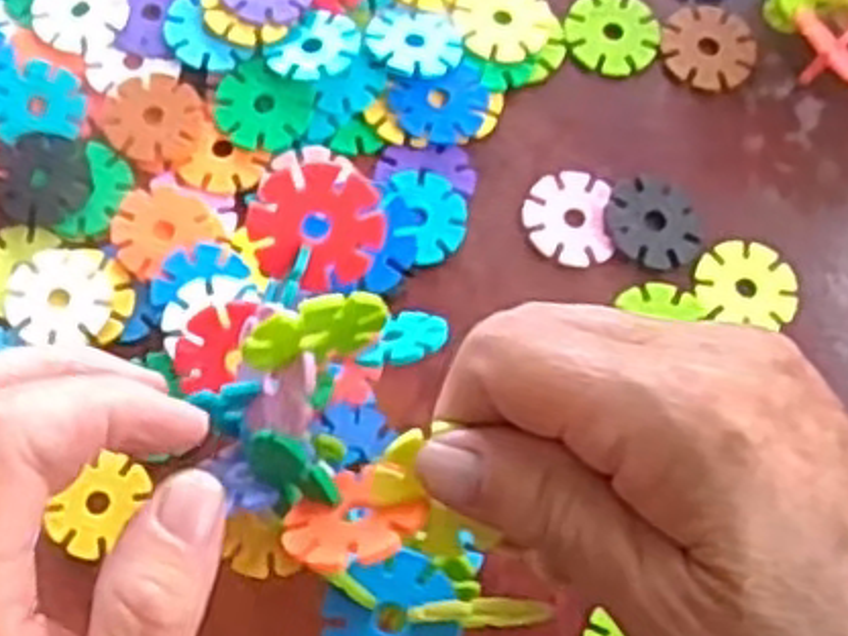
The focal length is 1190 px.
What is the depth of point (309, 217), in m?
0.281
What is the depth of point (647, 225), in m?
0.376
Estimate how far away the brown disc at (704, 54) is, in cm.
40.6
